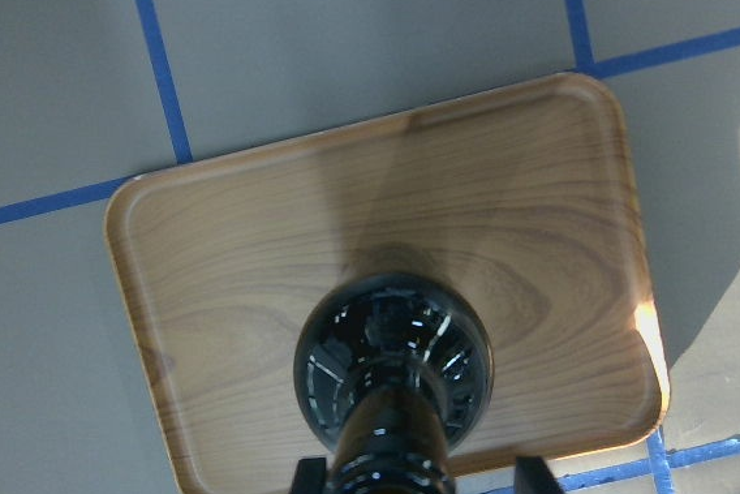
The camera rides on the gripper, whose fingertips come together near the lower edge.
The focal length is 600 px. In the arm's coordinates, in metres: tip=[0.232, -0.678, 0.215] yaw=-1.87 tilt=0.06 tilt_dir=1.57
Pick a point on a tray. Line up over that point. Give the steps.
Tray: at (254, 261)
Where the gripper would land: (415, 325)
Gap right in the picture ≈ -0.098 m
Gap up in the picture ≈ 0.041 m
Picture right, in the arm's axes = (cos(yaw), sin(yaw)) = (cos(-1.87), sin(-1.87)) = (-0.295, -0.956)
Picture up, in the arm's axes = (-sin(yaw), cos(yaw)) = (0.956, -0.295)
Move = gap right × picture right + gap up × picture up = -0.098 × (-0.295, -0.956) + 0.041 × (0.956, -0.295) = (0.068, 0.082) m
New position = tip + move = (0.232, -0.678) + (0.068, 0.082) = (0.300, -0.596) m
Distance to move = √(0.068² + 0.082²) = 0.107 m
Lined up before the move (within 0.02 m)? 0.107 ≥ 0.02, so no
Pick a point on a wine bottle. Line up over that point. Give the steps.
Wine bottle: at (391, 365)
Where the gripper would land: (415, 325)
Gap right in the picture ≈ -0.009 m
Gap up in the picture ≈ 0.028 m (measured in the arm's xy plane; from this camera angle, the point appears below the landing spot)
Picture right, in the arm's axes = (cos(yaw), sin(yaw)) = (cos(-1.87), sin(-1.87)) = (-0.295, -0.956)
Picture up, in the arm's axes = (-sin(yaw), cos(yaw)) = (0.956, -0.295)
Move = gap right × picture right + gap up × picture up = -0.009 × (-0.295, -0.956) + 0.028 × (0.956, -0.295) = (0.029, 0.000) m
New position = tip + move = (0.232, -0.678) + (0.029, 0.000) = (0.261, -0.678) m
Distance to move = √(0.029² + 0.000²) = 0.029 m
Lined up before the move (within 0.02 m)? 0.029 ≥ 0.02, so no
